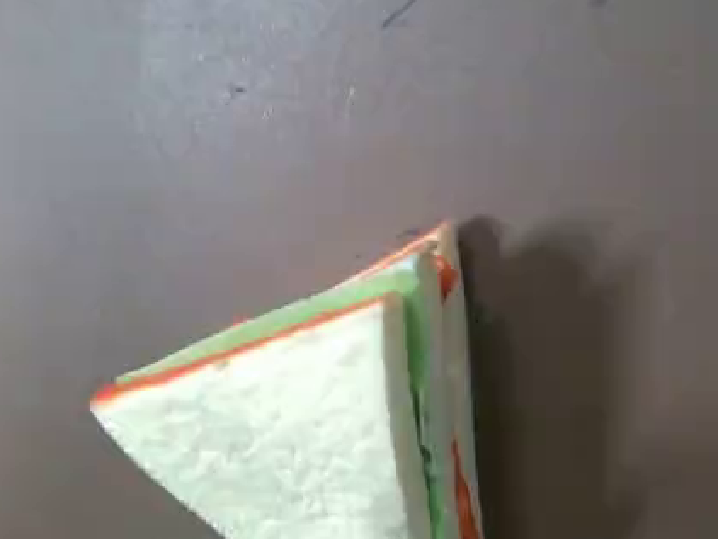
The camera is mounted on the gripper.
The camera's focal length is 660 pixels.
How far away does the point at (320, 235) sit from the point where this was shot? about 8.0 in
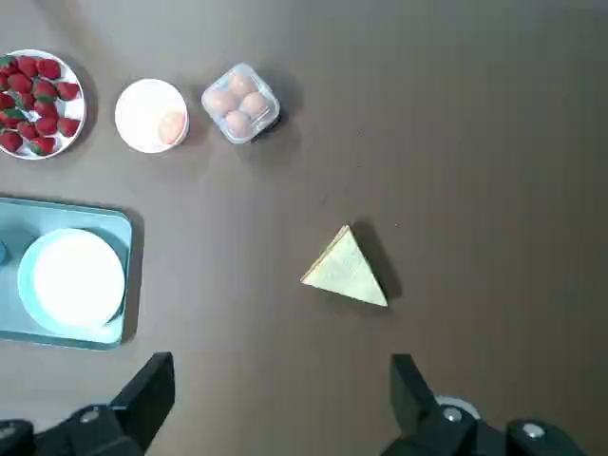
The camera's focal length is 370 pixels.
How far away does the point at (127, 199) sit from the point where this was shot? about 25.1 in
